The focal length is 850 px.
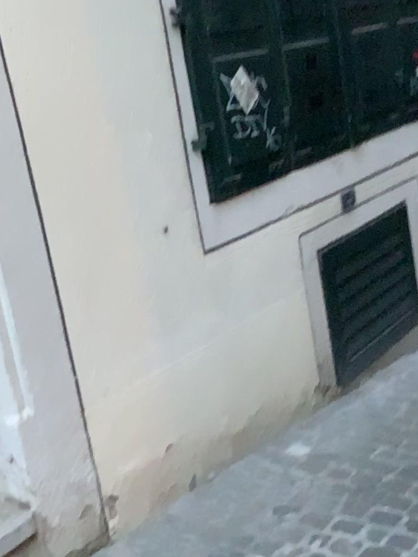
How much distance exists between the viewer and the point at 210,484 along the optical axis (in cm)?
307

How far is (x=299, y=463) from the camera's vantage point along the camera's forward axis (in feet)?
10.5

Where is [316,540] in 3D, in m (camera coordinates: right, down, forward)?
(0.32, 0.78, 2.61)

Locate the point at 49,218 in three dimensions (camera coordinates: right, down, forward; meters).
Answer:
(-0.46, -0.18, 2.48)

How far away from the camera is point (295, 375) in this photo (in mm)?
3552

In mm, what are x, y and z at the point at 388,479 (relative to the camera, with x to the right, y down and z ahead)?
(618, 692, 2982)

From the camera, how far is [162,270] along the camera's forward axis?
2.88 metres

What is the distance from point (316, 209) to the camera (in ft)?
11.9

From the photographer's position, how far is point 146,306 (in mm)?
2821

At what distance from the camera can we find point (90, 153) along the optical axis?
2.58 meters

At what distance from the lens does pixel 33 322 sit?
8.12 ft

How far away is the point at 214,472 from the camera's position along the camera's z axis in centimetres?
315

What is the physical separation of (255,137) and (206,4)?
1.79 feet
